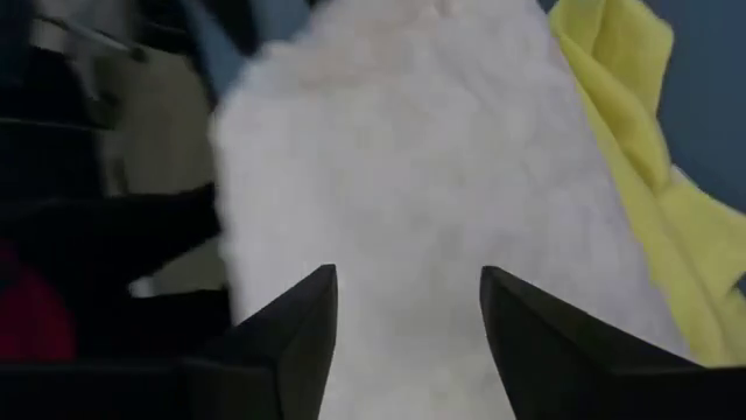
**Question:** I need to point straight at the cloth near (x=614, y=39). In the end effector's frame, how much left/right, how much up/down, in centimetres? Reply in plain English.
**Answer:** To center the cloth near (x=614, y=39) on the tool axis, the gripper moves 10.7 cm to the right and 7.0 cm up.

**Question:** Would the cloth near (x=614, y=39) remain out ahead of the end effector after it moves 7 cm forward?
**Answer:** Yes.

